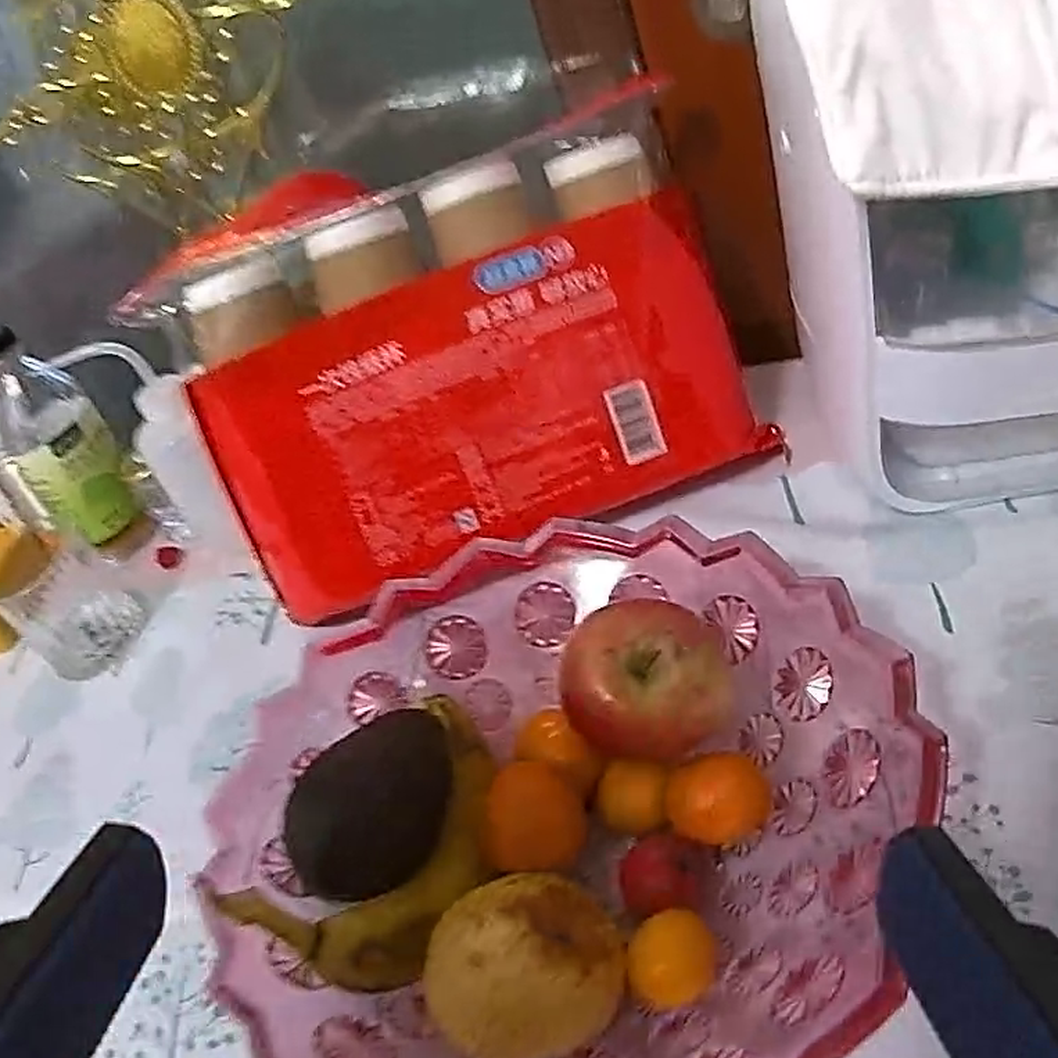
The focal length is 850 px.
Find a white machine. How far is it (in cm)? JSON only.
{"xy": [1044, 119], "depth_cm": 23.6}
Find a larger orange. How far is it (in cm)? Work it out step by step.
Location: (535, 820)
Opposite edges: (486, 816), (585, 816)
Apparent size = 585 - 486 = 99 px
Real size: about 3.6 cm
Depth = focal length * real size / apparent size = 850 * 3.6 / 99 = 30.9 cm
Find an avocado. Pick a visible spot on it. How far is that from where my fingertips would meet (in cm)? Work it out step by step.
Where the fingertips would meet: pixel (527, 815), depth: about 12.9 cm
Avocado: pixel (366, 807), depth: about 29.6 cm
Forward = object depth - fingertip depth = 29.6 - 12.9 = 16.7 cm
Right of the fingertips: about -5.7 cm
Down from the fingertips: about 4.5 cm
Distance = sqrt(forward^2 + right^2 + down^2) = sqrt(16.7^2 + (-5.7)^2 + 4.5^2) = 18.2 cm
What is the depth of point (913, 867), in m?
0.099
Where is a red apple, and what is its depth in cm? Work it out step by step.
Location: (644, 664)
Opposite edges: (560, 680), (731, 680)
Apparent size = 731 - 560 = 171 px
Real size: about 6.3 cm
Depth = focal length * real size / apparent size = 850 * 6.3 / 171 = 31.3 cm
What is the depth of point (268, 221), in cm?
41.0
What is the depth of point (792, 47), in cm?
25.9
